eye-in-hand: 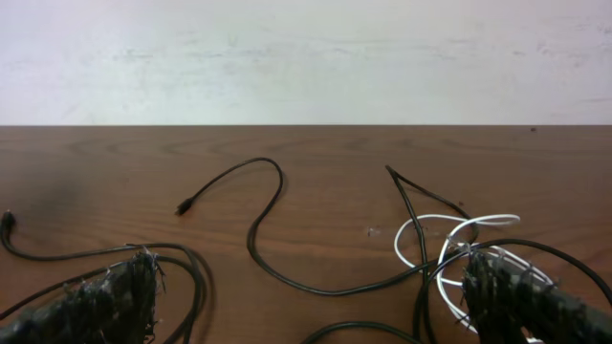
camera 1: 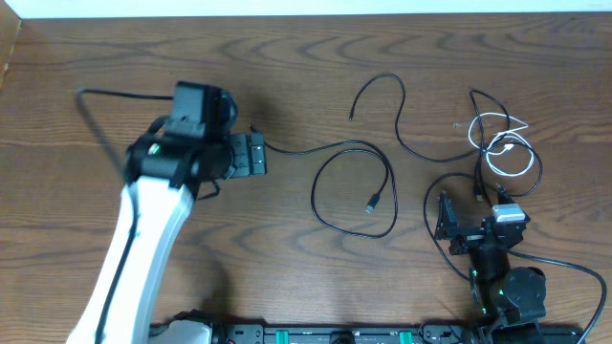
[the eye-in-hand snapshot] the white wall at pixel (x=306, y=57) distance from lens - 54.5 centimeters
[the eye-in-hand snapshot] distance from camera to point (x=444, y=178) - 43.4 centimeters
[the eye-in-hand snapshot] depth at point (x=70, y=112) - 65.6 centimeters
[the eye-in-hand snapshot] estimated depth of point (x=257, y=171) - 47.4 centimeters
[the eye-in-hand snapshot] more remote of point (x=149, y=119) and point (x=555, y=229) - point (x=149, y=119)
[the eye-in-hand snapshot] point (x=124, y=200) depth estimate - 42.5 centimeters
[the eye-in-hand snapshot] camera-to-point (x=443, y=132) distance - 55.6 centimeters
